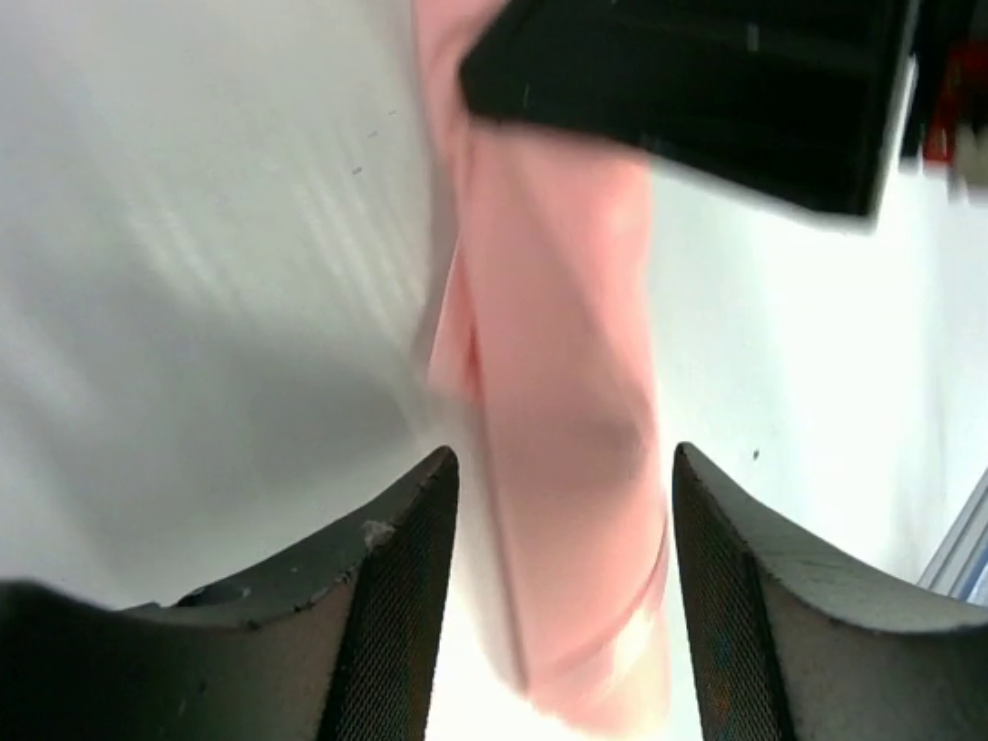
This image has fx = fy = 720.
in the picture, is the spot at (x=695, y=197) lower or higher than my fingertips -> The spot at (x=695, y=197) is higher in the picture.
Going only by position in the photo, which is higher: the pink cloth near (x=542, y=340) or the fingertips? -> In the photo, the pink cloth near (x=542, y=340) appears higher than the fingertips.
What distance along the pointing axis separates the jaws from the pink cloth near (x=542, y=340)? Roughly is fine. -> In the gripper's forward direction, the gap from the tips to the pink cloth near (x=542, y=340) measures 1 in.
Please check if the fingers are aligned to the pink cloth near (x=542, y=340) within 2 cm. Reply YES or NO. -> YES.
